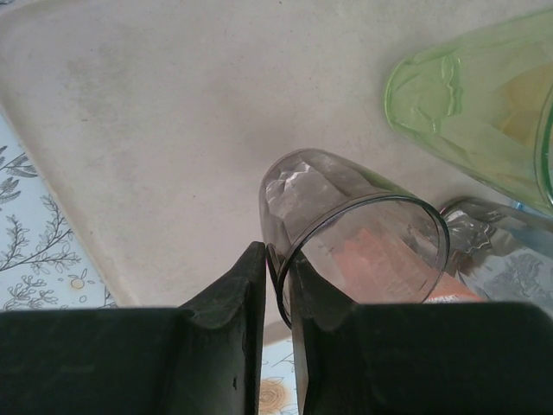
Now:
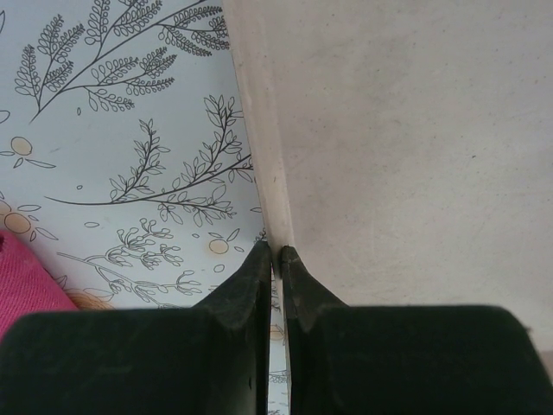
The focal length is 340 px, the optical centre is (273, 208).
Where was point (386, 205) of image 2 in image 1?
[165, 233]
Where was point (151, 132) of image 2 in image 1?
[15, 222]
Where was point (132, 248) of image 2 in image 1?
[21, 298]
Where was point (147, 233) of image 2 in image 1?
[28, 285]
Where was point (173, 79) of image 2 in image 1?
[20, 191]
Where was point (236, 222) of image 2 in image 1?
[83, 264]
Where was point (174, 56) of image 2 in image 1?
[18, 180]
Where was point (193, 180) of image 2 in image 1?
[48, 244]
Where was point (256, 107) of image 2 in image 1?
[70, 196]
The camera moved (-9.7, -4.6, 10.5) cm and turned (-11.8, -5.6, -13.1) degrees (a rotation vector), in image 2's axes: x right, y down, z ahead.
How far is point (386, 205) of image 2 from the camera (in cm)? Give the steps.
Match in image 1: (165, 233)
Lens distortion: small
Corrected for the turn = (165, 233) rotated by (11.8, 5.6, 13.1) degrees = (204, 142)
Shift in x = 204 - 386 = -182 px
Pixels from centre = 204 - 273 = -69 px
Depth = (focal length × move right - pixels from centre × move ahead) / shift = (340 × (-9.7) - (-69) × 10.5) / (-182) = (-3298 - (-724.5)) / (-182) = -2573.5 / (-182) = 14.1 cm
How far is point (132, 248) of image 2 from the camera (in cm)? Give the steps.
Match in image 1: (21, 298)
Lens distortion: small
Corrected for the turn = (21, 298) rotated by (11.8, 5.6, 13.1) degrees = (67, 173)
Shift in y = 173 - 248 = -75 px
Pixels from centre = 173 - 208 = -35 px
Depth = (focal length × move down - pixels from centre × move ahead) / shift = (340 × (-4.6) - (-35) × 10.5) / (-75) = (-1564 - (-367.5)) / (-75) = -1196.5 / (-75) = 16.0 cm
